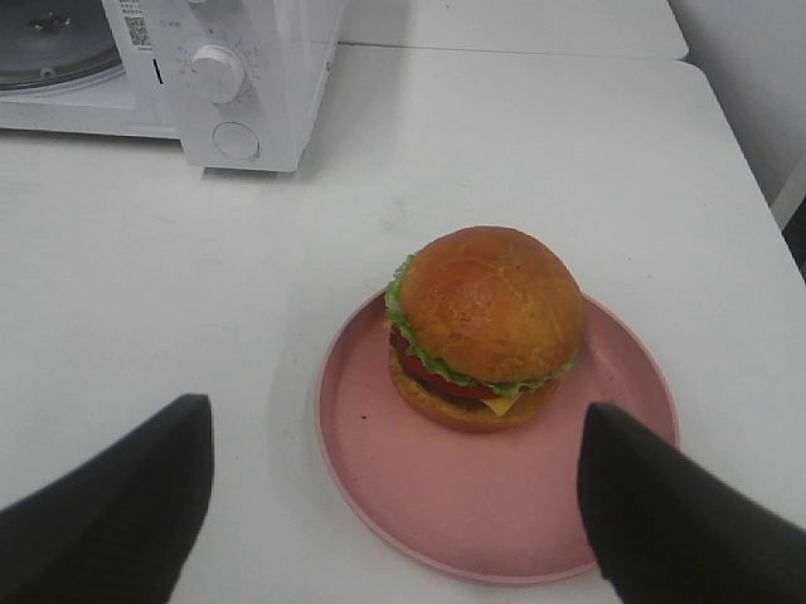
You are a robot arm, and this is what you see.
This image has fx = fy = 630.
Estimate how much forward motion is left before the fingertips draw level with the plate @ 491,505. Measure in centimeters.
17.6 cm

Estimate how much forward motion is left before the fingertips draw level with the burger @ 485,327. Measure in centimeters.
19.7 cm

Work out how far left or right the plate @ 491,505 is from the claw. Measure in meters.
0.052 m right

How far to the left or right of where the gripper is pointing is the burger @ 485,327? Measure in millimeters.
47 mm right

